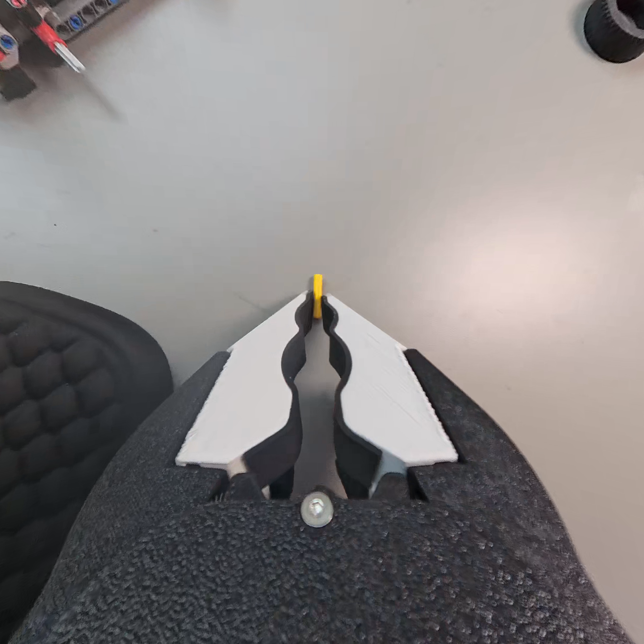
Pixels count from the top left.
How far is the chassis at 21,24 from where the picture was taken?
That's 14.4 centimetres.
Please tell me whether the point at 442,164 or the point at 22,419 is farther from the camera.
the point at 442,164
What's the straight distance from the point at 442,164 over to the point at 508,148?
Around 4.2 centimetres, point to point.
